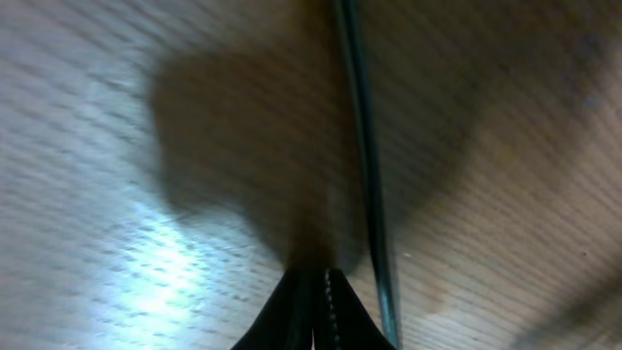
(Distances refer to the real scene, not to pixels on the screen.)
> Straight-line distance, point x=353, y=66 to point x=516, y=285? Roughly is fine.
0.11 m.
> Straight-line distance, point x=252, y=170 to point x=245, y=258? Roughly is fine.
0.03 m.
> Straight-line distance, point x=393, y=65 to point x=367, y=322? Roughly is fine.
0.05 m.
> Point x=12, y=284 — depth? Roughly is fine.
0.08 m.
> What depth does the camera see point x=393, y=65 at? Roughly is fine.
0.07 m.
